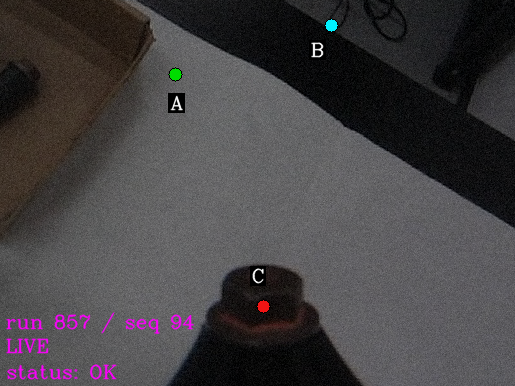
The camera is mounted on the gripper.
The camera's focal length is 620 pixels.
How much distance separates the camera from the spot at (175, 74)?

409 mm

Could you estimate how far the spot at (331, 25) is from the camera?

1474 mm

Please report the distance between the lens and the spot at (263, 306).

109 mm

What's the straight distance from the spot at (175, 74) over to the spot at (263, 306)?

321 mm

